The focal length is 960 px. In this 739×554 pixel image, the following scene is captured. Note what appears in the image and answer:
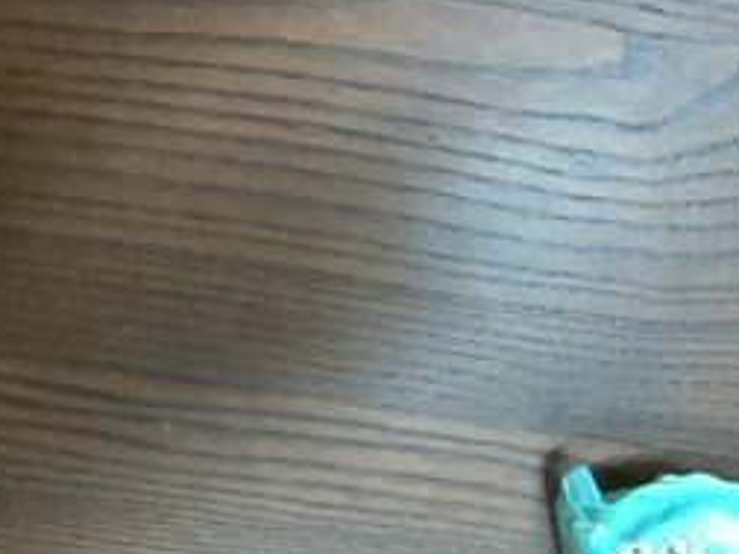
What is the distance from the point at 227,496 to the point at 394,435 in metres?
0.057

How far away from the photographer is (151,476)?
29.6 centimetres

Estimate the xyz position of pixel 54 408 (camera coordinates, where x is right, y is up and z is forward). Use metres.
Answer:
(-0.097, -0.041, 0.292)

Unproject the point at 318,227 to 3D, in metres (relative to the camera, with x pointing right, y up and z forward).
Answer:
(-0.015, 0.014, 0.285)

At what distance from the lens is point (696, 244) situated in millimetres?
289

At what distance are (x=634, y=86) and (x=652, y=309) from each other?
0.066m

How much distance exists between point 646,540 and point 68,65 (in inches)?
8.49

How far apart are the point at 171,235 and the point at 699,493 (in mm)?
176

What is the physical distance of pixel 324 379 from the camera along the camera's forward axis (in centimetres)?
29.2

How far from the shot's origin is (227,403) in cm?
29.3

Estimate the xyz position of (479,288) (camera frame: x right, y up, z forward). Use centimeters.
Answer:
(3.3, -0.4, 28.9)

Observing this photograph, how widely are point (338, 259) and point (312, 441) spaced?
0.058 m

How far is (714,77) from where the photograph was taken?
11.07 inches

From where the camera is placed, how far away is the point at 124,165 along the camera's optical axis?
0.921 feet

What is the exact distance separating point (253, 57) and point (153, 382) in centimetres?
10.1

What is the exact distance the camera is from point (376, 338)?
0.291m

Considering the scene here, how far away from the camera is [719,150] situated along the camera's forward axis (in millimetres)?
284

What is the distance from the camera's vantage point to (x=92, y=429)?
29.3 centimetres
